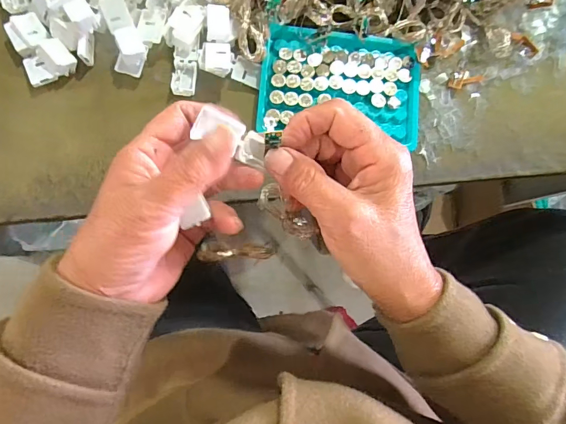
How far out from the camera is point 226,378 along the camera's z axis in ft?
1.139

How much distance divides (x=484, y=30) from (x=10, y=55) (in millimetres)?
389

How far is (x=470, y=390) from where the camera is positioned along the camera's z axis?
241 mm

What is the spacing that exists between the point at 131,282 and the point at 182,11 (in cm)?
22.4

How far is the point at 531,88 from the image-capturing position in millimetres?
355

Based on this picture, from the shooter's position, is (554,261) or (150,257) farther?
(554,261)

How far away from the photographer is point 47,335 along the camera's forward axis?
8.04 inches

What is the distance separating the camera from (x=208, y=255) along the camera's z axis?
281 millimetres

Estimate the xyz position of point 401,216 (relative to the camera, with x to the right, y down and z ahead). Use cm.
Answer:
(6.6, 0.3, 22.5)

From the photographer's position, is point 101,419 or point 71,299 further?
point 101,419

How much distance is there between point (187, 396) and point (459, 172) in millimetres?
296

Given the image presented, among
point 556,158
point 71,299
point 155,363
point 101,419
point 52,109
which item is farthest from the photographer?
point 155,363

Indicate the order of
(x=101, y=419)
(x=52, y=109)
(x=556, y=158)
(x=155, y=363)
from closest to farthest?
(x=101, y=419)
(x=52, y=109)
(x=556, y=158)
(x=155, y=363)

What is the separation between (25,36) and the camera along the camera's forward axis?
1.005ft

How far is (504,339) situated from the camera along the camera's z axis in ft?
0.777

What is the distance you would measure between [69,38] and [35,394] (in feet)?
0.817

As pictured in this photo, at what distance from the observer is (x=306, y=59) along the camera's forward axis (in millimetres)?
327

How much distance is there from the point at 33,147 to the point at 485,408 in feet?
1.161

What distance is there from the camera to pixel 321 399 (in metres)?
0.225

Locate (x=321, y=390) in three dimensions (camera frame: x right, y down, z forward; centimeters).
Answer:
(2.2, 10.2, 23.2)

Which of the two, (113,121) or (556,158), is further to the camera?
(556,158)

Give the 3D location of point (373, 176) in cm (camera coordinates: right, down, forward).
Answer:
(5.0, -2.0, 22.2)

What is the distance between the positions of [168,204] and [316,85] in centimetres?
17.8
